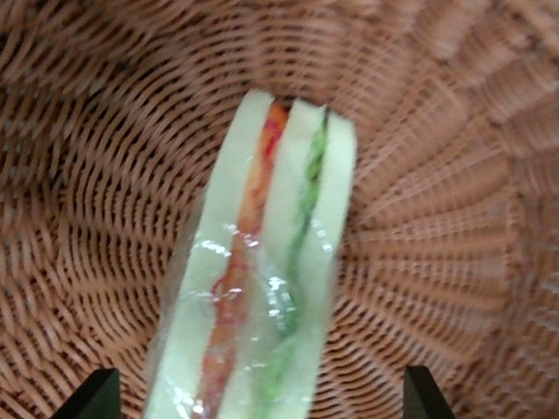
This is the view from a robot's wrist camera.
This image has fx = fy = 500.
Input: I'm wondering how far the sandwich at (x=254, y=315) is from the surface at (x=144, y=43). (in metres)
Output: 0.123 m
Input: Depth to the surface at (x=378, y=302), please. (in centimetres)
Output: 22.7 cm
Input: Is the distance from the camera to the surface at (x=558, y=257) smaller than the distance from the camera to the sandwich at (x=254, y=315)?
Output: no
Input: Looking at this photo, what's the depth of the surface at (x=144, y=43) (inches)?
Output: 8.1 in
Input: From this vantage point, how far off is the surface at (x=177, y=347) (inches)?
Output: 5.8 in
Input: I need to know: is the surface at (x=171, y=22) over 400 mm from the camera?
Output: no
